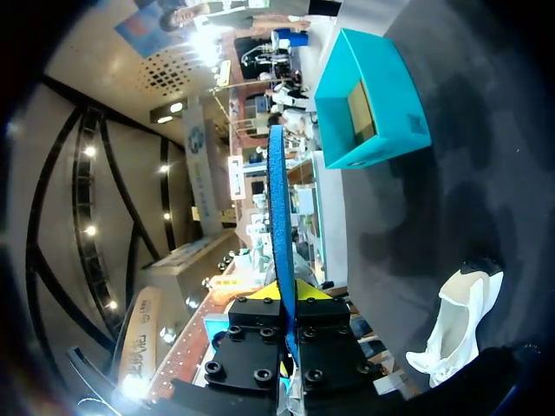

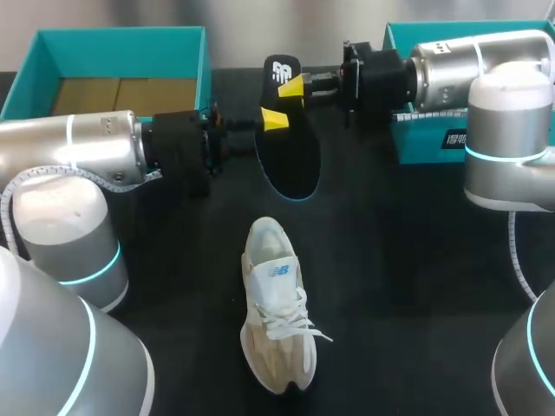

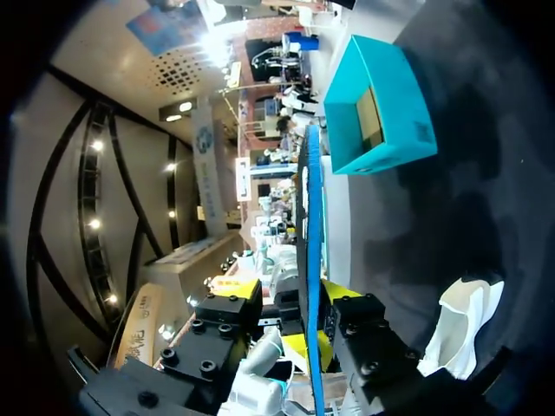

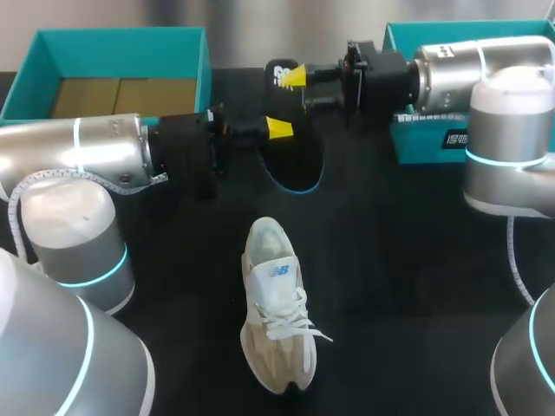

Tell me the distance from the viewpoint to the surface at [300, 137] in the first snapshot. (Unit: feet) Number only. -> 8.9
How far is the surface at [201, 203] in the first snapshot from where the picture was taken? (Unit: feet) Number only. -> 20.5
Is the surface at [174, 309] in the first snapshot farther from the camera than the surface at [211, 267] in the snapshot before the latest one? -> no
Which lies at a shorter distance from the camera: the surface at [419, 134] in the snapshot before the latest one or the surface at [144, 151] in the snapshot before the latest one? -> surface at [419, 134] in the snapshot before the latest one
